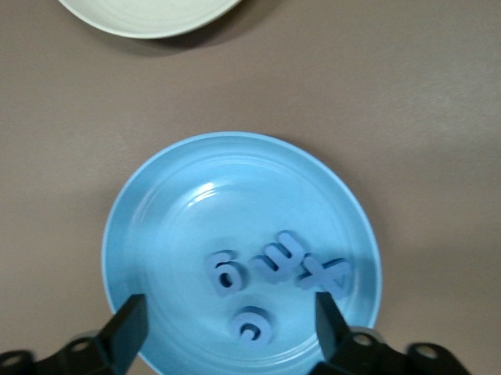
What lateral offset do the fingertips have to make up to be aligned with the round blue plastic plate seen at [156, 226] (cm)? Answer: 6.1 centimeters to the left
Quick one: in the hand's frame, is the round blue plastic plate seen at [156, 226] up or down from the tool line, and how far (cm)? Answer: 2.3 centimeters up
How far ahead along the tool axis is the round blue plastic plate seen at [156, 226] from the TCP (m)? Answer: 0.071 meters
